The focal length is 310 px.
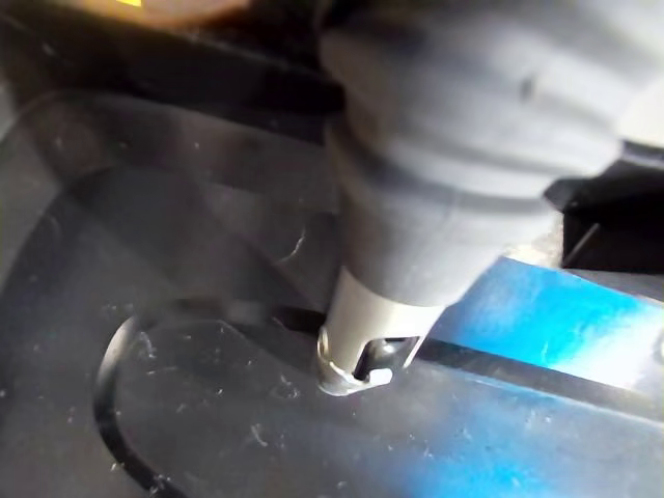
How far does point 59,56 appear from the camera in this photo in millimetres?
98

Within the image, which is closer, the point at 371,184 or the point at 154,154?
the point at 371,184

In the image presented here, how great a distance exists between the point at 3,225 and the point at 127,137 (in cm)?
6.0

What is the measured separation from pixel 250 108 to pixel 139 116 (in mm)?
47

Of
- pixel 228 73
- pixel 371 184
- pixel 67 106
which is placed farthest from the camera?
pixel 67 106

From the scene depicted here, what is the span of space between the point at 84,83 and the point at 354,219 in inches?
4.41

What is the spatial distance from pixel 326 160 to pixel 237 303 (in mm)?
72

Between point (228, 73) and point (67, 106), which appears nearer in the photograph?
point (228, 73)

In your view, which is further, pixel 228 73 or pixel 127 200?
pixel 127 200

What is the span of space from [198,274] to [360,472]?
11.1 centimetres

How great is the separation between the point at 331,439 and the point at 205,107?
140 millimetres

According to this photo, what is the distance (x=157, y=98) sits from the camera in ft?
0.36

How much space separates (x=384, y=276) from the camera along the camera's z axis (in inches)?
3.16

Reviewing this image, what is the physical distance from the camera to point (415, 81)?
2.02 inches

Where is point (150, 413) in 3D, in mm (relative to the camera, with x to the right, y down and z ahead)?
(-82, 67, 134)

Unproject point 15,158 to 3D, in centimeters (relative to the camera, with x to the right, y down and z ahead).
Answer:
(-13.0, -4.0, 12.3)

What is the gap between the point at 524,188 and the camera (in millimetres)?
62

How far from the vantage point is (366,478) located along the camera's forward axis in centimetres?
13.3

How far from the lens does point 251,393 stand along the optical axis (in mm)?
136

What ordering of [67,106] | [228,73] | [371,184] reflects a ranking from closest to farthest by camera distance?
[371,184]
[228,73]
[67,106]

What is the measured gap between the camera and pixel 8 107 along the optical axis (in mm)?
116

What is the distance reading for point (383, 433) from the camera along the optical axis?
0.435ft

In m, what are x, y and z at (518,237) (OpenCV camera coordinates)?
(0.037, -0.004, 0.065)
